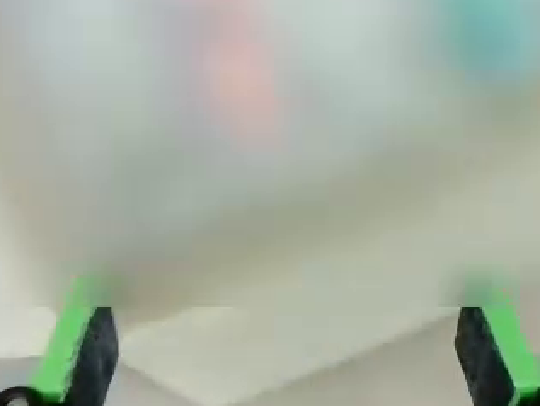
### In this photo, does point 75,249 lie less than 0.75 m from the point the shot was taken from? Reply YES or NO.
YES

### Estimate how far from the lens point 174,338 is.
The estimated depth of point 174,338 from the camera is 0.277 m.

### Need the camera-distance difference: point 268,364 minus point 130,306.
Measured from the camera, point 268,364 sits behind point 130,306 by 0.047 m.

### Checking: how far is point 324,345 from my camera right now?
Point 324,345 is at a depth of 0.339 m.

### Find the distance between point 363,352 and the camera.
The z-distance from the camera to point 363,352 is 0.389 m.

### If you measured straight from point 174,338 to point 363,352 with a ruler, what would you get?
Measured in 3D, the distance from point 174,338 to point 363,352 is 0.156 m.

### Along the viewing direction, how far away is point 372,227?
Relative to the camera, point 372,227 sits at a depth of 0.285 m.

